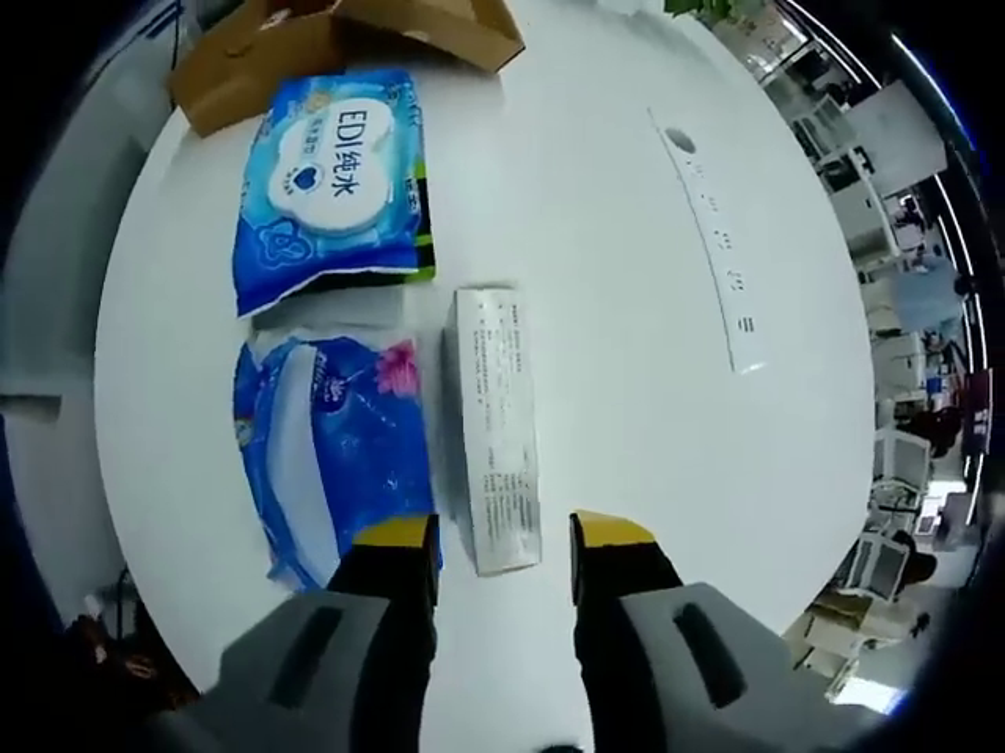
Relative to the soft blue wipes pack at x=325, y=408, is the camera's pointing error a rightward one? Yes
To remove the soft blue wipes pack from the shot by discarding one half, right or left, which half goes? Left
